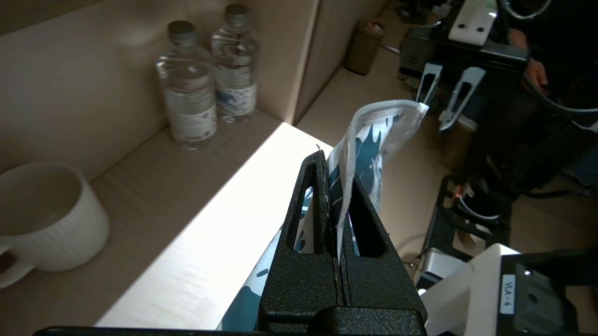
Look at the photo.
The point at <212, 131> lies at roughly 478 millimeters from the camera.
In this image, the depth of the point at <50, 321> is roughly 313 millimeters.
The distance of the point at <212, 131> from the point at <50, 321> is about 301 millimeters.
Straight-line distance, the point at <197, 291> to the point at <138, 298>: 64 millimeters.
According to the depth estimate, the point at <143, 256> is 371 millimeters from the camera.
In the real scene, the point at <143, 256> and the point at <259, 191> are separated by 175 millimeters, point to point.
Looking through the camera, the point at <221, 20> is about 424 millimeters away.
